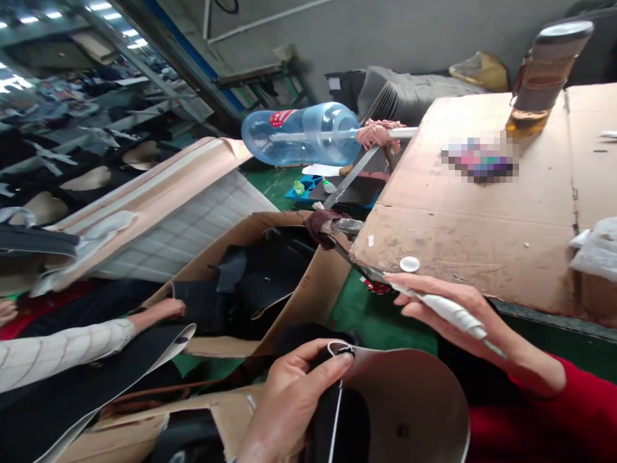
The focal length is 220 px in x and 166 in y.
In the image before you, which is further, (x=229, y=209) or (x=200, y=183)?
(x=229, y=209)

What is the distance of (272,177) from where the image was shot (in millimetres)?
2126

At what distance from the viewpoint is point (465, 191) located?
1.169 feet

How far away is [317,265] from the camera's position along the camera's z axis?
0.797m

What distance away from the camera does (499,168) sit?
0.344 meters

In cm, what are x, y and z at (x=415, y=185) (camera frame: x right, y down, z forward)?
(22.2, -13.0, 41.9)

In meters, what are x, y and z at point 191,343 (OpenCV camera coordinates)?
(-0.354, 0.480, 0.889)

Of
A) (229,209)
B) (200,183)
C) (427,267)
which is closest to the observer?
(427,267)

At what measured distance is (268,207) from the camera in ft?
4.331

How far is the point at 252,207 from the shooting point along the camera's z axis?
1.260 metres

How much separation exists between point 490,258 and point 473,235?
5.5cm

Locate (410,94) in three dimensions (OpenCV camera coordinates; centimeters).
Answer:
(39.0, -71.7, 75.4)

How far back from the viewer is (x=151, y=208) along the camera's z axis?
1.080m

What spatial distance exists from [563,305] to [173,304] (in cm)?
95.5

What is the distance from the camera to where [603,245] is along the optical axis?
0.178 meters

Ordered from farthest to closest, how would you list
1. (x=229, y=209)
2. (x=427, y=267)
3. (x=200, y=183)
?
(x=229, y=209) → (x=200, y=183) → (x=427, y=267)

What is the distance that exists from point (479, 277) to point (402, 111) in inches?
34.53

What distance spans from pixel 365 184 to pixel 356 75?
0.979 m

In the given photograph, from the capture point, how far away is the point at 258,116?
809 millimetres

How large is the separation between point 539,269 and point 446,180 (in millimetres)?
267

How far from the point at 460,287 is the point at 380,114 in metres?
0.934
